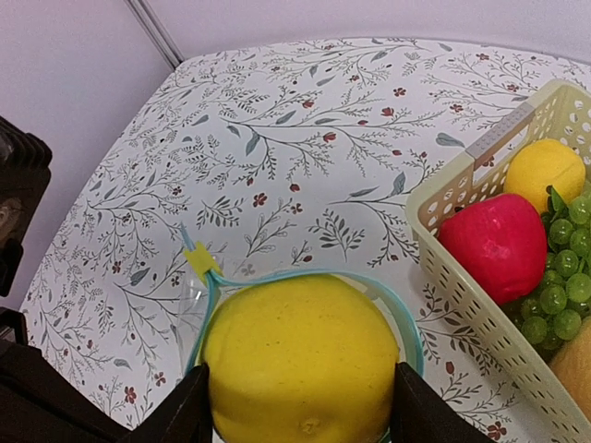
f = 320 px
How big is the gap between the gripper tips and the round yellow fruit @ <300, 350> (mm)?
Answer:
22mm
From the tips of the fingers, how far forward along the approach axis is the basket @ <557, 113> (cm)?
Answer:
16.0cm
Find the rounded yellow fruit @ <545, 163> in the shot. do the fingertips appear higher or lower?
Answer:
lower
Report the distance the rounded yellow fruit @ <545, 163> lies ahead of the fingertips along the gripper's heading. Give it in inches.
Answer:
4.6in
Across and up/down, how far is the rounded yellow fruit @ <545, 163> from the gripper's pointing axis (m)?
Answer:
0.181m to the right and 0.048m up
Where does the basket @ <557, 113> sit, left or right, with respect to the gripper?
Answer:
right
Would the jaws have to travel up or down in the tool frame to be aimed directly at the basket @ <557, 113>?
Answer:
up
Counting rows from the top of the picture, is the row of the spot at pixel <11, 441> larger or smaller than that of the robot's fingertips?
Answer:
larger
